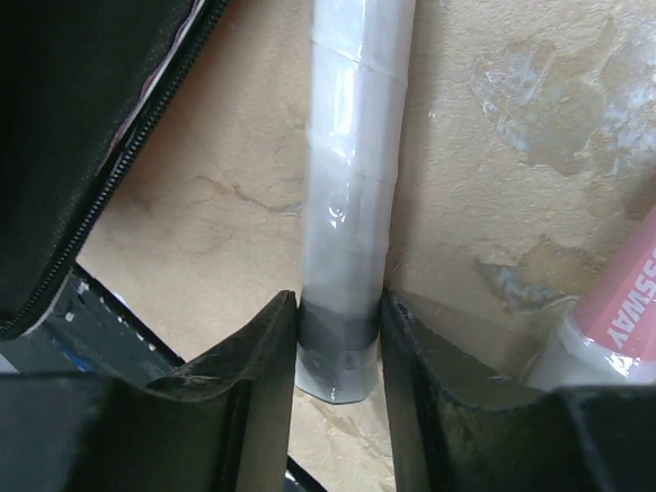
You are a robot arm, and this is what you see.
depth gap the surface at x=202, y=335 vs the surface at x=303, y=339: 7.1 cm.
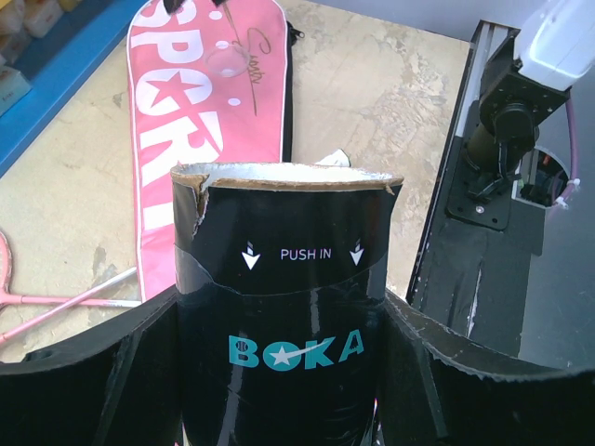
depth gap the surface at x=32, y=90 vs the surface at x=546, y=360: 14.7 cm.
